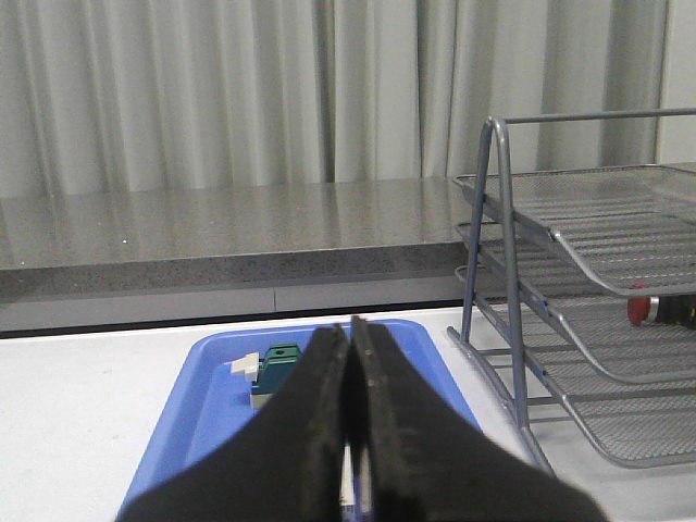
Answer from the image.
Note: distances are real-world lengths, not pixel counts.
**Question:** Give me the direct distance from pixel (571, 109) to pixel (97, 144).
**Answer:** It's about 108.7 cm.

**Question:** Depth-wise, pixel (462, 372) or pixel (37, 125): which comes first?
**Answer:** Pretty sure it's pixel (462, 372).

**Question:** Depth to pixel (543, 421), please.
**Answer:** About 48.1 cm from the camera.

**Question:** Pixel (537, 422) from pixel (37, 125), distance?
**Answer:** That's roughly 117.0 cm.

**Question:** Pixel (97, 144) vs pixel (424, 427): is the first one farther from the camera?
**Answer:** Yes

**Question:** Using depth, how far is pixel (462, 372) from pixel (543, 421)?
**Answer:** Roughly 10.7 cm.

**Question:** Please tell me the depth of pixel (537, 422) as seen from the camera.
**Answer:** 48.0 cm or so.

